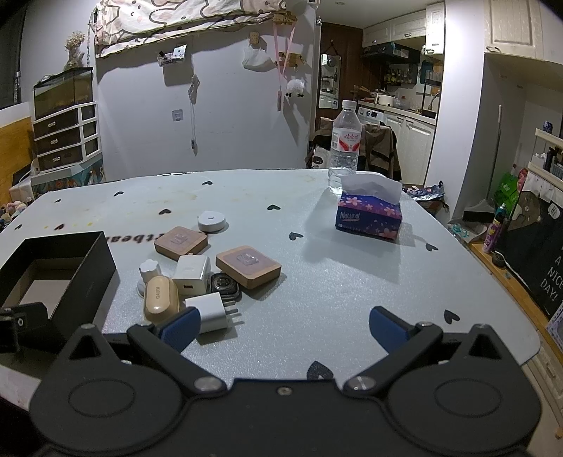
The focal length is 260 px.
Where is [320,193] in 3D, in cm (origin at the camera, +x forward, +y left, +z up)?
(59.7, -7.6, 11.5)

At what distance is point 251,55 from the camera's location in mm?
959

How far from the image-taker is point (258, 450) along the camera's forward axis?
0.036 metres

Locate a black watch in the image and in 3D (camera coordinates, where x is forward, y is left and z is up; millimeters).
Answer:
(223,284), at (319, 80, -51)

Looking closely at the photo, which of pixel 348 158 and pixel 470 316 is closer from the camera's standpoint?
pixel 470 316

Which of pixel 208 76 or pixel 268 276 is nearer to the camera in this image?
pixel 268 276

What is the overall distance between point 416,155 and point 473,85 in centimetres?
81.4

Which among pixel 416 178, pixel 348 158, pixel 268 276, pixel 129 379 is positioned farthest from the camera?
pixel 416 178

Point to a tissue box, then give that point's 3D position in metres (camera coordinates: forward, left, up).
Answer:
(369,214), at (0.428, -0.139, 0.049)

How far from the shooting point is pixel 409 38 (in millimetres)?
1645

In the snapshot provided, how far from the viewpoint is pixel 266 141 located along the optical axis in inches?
47.53

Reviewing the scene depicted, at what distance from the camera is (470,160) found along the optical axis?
1.282 meters

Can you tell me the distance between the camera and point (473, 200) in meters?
1.427

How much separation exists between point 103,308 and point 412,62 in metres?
3.222

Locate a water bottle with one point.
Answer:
(346,148)

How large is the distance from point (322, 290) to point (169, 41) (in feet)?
4.138

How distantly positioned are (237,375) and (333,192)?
0.477 meters

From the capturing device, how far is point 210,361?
23.8 centimetres

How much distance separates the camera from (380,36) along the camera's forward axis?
2073 mm

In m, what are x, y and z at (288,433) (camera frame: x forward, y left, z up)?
(0.040, 0.000, -0.036)
